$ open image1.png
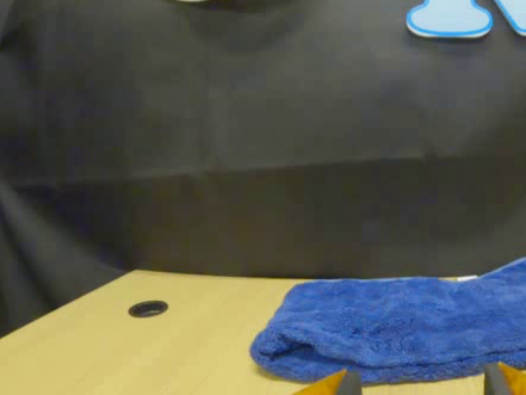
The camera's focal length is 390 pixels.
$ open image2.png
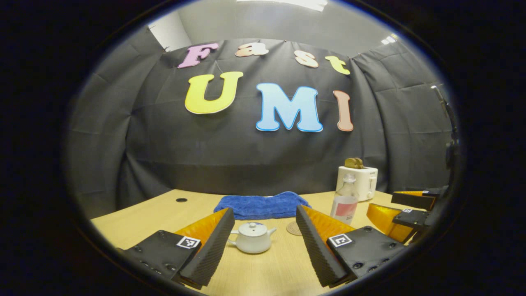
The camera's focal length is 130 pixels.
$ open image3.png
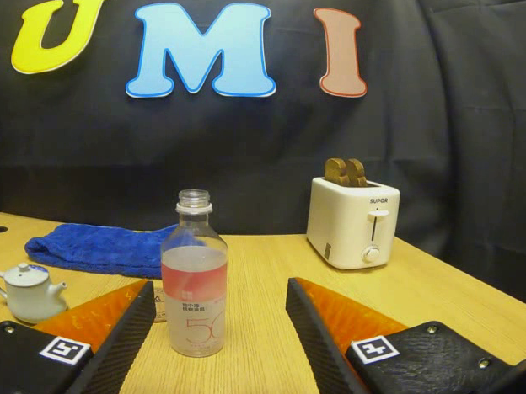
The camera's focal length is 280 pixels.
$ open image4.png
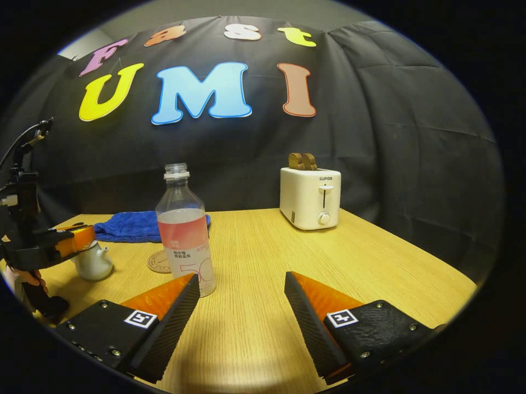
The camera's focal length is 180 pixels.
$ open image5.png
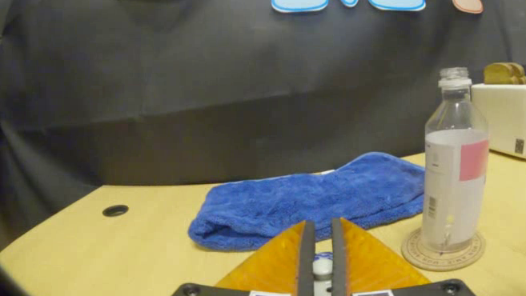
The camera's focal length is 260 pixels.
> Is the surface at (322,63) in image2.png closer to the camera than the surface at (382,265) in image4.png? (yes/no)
no
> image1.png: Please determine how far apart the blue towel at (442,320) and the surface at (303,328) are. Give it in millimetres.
around 132mm
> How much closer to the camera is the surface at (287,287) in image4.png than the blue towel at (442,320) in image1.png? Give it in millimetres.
181mm
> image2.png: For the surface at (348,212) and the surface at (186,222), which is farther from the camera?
the surface at (186,222)
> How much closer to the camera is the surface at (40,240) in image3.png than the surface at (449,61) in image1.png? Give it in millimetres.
91mm
